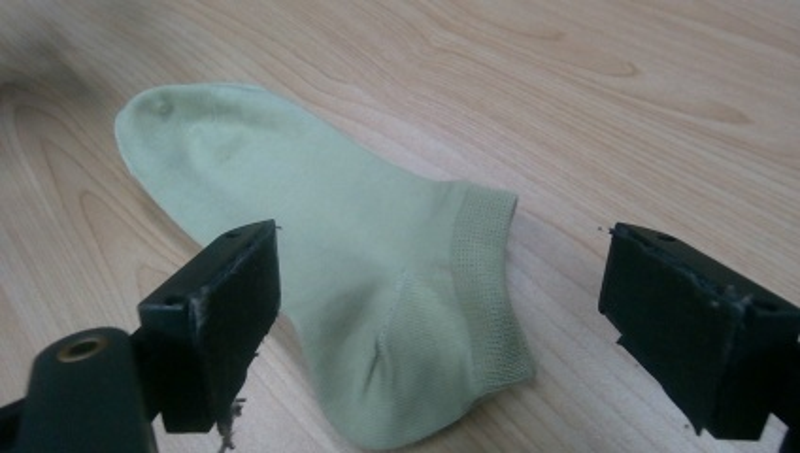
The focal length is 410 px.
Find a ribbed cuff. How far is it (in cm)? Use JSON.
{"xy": [500, 353], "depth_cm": 13.0}
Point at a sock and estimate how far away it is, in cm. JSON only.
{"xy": [393, 238], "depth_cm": 15.7}
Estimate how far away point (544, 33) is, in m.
0.22
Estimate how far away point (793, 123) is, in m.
0.18
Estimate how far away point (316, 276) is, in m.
0.14
